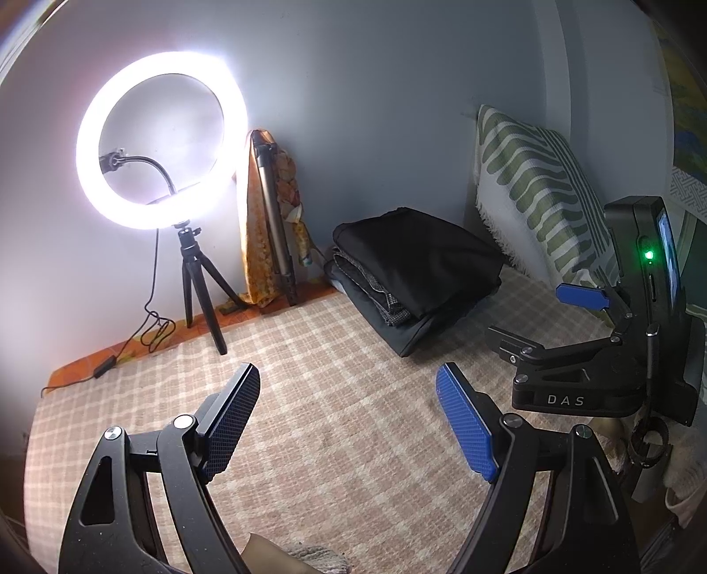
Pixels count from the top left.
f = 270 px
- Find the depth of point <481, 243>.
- Looks like 420 mm.
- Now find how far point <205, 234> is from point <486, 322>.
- Around 529 mm.
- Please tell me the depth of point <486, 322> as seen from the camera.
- Its depth is about 448 mm.
